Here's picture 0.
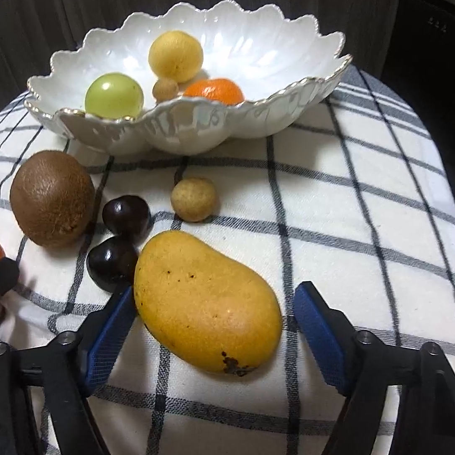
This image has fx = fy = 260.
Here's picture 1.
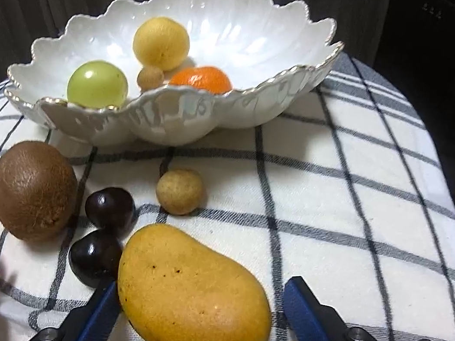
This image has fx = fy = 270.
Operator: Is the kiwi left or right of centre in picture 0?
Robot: left
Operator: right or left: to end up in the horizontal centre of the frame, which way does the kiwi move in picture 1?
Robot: right
